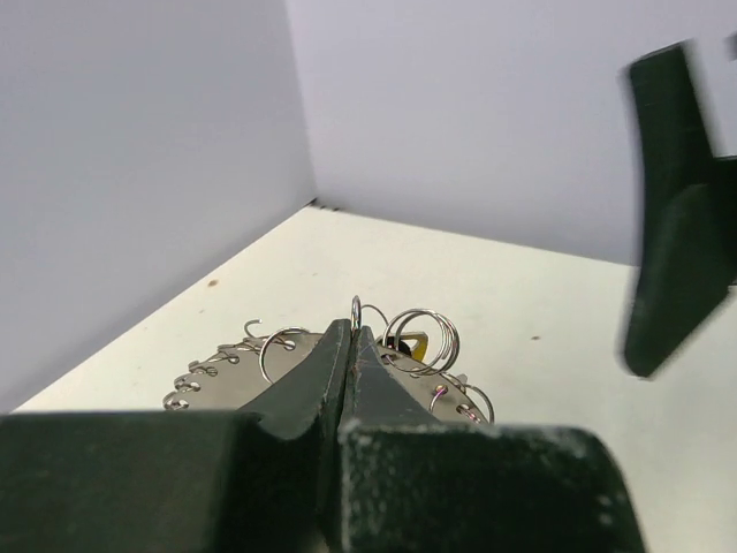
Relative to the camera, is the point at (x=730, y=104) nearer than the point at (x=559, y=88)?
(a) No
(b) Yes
(b)
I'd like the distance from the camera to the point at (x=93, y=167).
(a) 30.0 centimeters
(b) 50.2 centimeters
(b)
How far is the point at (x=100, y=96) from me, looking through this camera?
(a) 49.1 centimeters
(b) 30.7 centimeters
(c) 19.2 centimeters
(a)
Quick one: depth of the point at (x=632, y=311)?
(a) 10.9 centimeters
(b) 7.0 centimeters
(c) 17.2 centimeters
(c)
